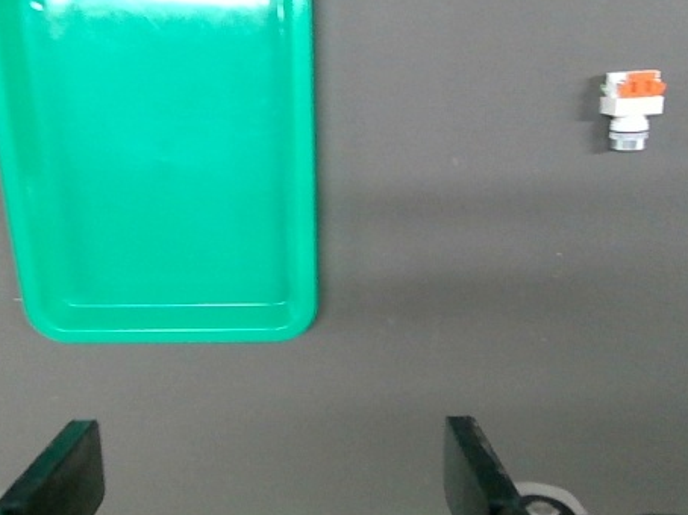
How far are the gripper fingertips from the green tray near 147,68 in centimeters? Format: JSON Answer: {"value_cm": 40.7}
